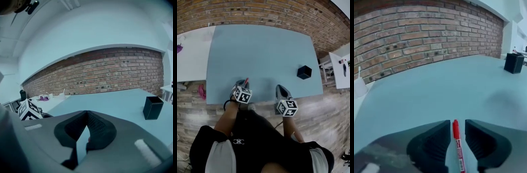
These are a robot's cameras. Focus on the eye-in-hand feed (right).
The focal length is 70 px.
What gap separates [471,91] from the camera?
0.26m

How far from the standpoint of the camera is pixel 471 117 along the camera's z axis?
0.17m

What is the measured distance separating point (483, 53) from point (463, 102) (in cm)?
107.3

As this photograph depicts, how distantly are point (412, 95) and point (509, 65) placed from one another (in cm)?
55.3

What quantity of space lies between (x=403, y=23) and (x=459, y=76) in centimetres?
57.5

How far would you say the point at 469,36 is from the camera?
2.371ft

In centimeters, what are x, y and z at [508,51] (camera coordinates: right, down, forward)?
(134.6, -70.1, 104.5)

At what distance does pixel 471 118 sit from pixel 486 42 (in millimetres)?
1176

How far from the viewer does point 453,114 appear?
0.19 meters

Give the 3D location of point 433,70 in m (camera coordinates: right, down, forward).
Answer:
(-0.050, -0.105, 0.503)

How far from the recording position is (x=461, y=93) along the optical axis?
10.28 inches

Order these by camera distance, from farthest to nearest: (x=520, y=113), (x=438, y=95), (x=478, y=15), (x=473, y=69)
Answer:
(x=478, y=15) → (x=473, y=69) → (x=438, y=95) → (x=520, y=113)

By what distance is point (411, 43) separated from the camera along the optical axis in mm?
539

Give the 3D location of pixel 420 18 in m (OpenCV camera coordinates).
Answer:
(-0.184, -0.535, 0.469)

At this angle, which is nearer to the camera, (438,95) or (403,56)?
(438,95)

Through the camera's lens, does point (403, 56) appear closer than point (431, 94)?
No

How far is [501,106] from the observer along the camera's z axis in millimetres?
176

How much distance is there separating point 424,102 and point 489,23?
1.32m

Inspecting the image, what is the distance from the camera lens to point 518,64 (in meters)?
0.28

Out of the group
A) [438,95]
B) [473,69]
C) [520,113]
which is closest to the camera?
[520,113]

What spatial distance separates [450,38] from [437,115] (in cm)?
71.8

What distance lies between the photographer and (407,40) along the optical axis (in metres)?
0.52

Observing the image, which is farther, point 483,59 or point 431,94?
point 483,59
